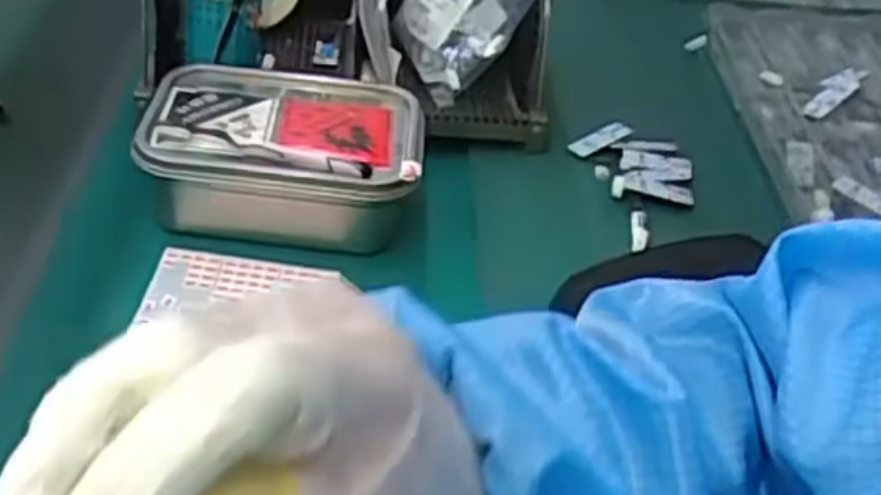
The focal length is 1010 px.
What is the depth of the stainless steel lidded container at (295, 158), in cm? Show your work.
Opposite edges: (132, 139), (422, 175)
Real size ≈ 26.3 cm
Size in the image = √((422 - 132)² + (175 - 139)²) = 292 px
Depth = focal length · real size / size in the image = 1010 · 26.3 / 292 = 91.0 cm
